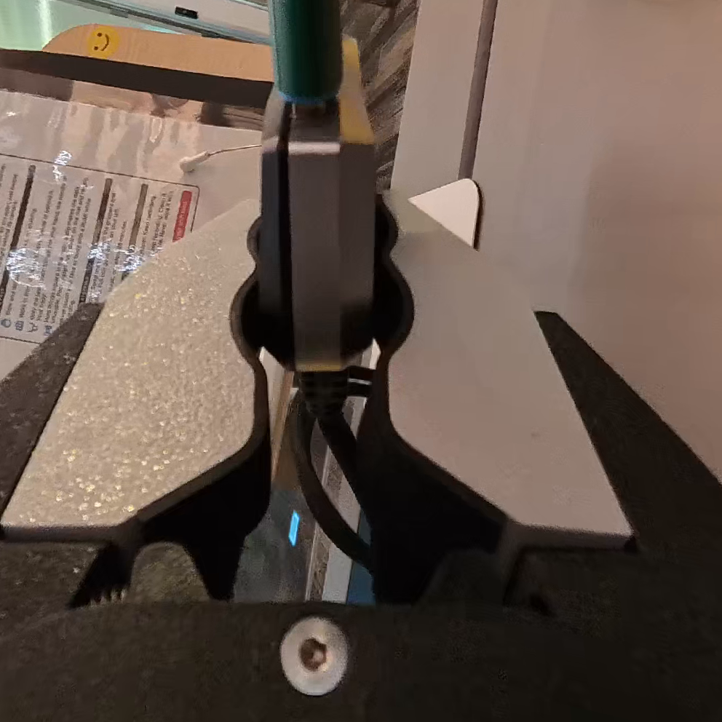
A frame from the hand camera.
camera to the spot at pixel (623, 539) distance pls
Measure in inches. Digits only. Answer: 2.7
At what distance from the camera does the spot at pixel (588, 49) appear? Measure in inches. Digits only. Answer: 13.0
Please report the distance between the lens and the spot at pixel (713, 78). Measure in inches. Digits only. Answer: 9.9
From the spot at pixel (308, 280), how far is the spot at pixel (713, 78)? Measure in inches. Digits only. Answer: 10.3
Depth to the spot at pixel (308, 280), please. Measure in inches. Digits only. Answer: 3.4
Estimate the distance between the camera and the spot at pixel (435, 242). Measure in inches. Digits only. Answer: 4.3
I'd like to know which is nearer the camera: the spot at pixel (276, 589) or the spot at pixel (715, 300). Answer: spot at pixel (715, 300)
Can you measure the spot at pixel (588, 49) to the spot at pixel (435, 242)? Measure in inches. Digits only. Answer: 11.9
